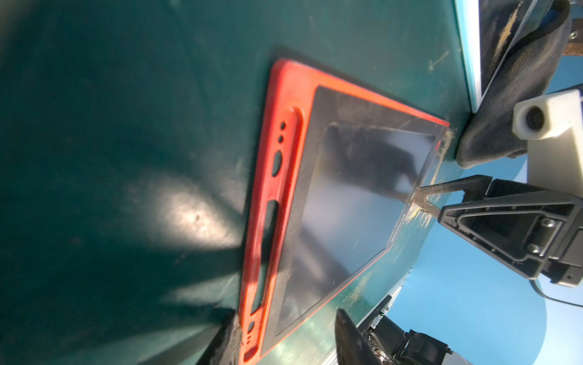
Q: In this picture, the grey cloth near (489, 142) is left of the gripper or right?
A: right
Q: Looking down the gripper's axis, how far ahead of the tips is the grey cloth, in inches? Roughly is fine. Don't use digits.
A: eight inches
Q: If the gripper were to line up with the tablet near (349, 146), would it shift left or right?
A: right
Q: Give me the range from the camera to the tablet near (349, 146). Report lengths in inches. Roughly is fine. Don't use digits.
A: four inches
